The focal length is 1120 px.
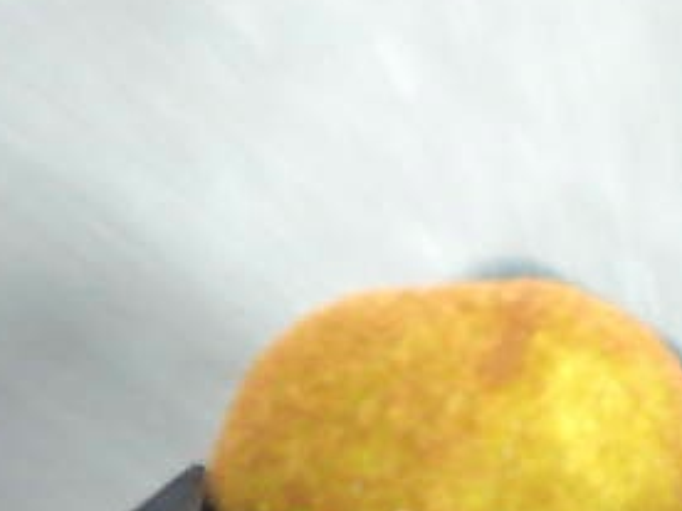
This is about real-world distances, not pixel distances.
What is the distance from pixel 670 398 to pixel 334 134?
37.6 cm

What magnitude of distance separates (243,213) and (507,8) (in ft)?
0.509

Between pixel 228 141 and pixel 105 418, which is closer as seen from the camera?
pixel 105 418

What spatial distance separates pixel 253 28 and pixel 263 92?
0.036 metres

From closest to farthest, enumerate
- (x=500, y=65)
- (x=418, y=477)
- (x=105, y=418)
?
(x=418, y=477) < (x=105, y=418) < (x=500, y=65)

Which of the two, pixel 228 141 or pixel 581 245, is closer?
pixel 581 245

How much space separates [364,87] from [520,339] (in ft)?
1.274

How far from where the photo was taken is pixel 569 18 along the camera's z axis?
499 millimetres

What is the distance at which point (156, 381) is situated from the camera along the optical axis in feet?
1.403

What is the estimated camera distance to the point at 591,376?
0.104 meters

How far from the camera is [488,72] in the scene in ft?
1.597

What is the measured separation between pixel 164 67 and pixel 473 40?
13.6 cm

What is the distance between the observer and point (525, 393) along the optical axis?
0.335 feet

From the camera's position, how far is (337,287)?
0.442m

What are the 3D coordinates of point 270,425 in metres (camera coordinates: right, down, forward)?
(-0.007, 0.016, 0.109)

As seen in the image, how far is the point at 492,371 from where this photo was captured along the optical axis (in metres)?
0.104

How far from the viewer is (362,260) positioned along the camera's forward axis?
447 millimetres

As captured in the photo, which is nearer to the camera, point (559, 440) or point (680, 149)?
point (559, 440)

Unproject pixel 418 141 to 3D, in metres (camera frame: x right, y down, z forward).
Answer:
(0.033, -0.048, 0.472)

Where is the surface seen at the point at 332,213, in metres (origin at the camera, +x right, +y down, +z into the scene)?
(-0.003, -0.017, 0.458)

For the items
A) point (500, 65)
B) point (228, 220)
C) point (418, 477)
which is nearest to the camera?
point (418, 477)

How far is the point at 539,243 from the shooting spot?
0.446 metres

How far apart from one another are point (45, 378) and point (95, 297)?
3.6 cm
